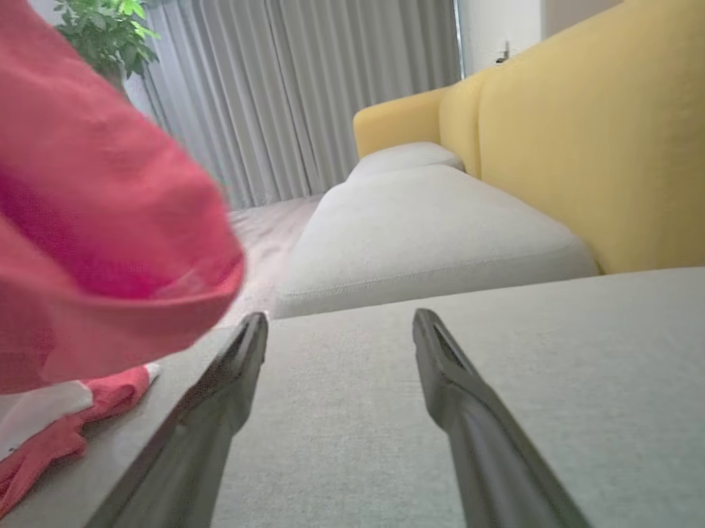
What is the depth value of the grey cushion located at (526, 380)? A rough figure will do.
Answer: 25 centimeters
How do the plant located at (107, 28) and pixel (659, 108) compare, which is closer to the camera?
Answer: pixel (659, 108)
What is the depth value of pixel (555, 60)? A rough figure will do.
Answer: 75 centimeters
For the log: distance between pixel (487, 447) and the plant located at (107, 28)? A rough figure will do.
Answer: 366 centimeters
